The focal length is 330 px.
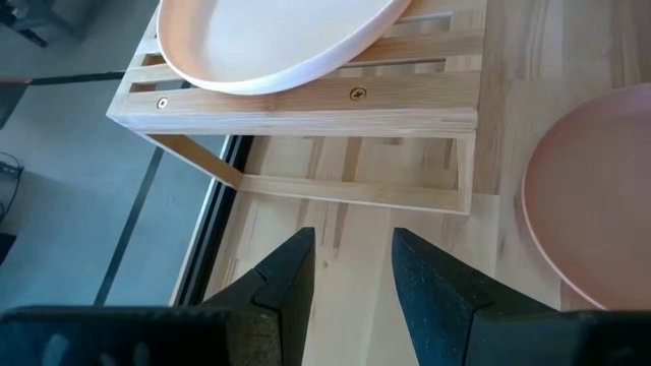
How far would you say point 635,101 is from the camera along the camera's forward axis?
10.56 inches

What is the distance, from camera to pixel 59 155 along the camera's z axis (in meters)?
2.141

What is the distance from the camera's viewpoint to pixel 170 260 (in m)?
1.471

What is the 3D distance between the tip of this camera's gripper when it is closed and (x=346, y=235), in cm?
21.3

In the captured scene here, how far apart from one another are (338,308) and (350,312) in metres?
0.012

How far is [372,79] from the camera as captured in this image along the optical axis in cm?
16.3

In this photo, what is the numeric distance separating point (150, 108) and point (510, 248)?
292 mm

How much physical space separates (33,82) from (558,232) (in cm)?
369.1

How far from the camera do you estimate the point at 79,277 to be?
1.653 meters

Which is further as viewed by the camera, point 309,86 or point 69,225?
point 69,225

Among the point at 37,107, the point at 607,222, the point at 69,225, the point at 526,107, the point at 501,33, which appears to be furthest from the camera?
the point at 37,107

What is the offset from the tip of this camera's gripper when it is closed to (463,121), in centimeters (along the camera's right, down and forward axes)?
(5.2, -4.8, 4.0)

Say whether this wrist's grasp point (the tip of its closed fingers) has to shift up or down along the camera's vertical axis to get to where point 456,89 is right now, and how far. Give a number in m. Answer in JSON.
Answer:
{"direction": "up", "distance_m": 0.062}

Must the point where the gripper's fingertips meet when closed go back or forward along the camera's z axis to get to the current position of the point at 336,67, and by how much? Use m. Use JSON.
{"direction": "forward", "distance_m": 0.055}

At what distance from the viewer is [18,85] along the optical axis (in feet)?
9.013

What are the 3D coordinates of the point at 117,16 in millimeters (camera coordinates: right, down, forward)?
(-1668, -1343, 2585)

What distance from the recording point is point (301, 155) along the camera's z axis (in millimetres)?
375

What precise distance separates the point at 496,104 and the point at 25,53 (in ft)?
13.356

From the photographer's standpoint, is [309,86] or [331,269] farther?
[331,269]

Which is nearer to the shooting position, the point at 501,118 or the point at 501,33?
the point at 501,118

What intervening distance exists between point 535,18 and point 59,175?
2.567 metres

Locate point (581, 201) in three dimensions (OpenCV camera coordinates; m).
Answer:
(0.201, 0.013, 0.258)

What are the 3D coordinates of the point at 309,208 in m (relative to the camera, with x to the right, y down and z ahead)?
(-0.019, 0.024, 0.345)

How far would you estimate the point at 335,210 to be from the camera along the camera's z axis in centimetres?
33.4

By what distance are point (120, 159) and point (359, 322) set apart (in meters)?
2.031

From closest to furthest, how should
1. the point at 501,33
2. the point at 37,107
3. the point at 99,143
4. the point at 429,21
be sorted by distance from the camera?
the point at 429,21 < the point at 501,33 < the point at 99,143 < the point at 37,107

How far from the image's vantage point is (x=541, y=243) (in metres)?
0.246
